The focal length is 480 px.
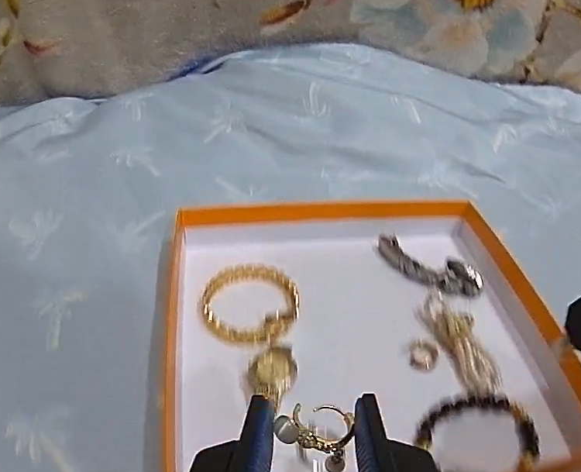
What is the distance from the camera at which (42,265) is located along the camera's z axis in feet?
0.958

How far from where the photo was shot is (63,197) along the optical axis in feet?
1.116

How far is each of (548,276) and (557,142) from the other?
0.193 m

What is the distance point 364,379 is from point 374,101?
0.912 feet

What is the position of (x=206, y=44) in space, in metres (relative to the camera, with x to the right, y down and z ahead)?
(-0.089, -0.203, 0.469)

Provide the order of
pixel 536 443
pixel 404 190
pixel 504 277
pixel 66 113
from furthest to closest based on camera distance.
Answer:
pixel 66 113, pixel 404 190, pixel 504 277, pixel 536 443

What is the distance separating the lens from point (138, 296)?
10.89 inches

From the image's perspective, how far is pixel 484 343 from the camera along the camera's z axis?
257 mm

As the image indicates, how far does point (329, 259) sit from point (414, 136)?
168 millimetres

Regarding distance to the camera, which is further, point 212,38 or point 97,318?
point 212,38

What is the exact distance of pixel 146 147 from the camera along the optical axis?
39.6 centimetres

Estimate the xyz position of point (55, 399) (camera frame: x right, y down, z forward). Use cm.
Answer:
(-12.2, 8.1, 21.3)

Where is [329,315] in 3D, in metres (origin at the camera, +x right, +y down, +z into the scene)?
(0.023, 0.046, 0.272)

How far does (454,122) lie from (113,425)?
1.243 ft

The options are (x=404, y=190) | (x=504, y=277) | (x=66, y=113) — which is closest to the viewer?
(x=504, y=277)

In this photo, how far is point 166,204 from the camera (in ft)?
1.138

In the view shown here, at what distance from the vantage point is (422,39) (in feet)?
1.550

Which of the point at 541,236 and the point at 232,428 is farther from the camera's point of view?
the point at 541,236

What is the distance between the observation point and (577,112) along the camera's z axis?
1.644 ft

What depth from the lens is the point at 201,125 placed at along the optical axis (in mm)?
422

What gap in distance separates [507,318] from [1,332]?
0.313 metres

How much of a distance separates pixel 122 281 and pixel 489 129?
1.146 ft
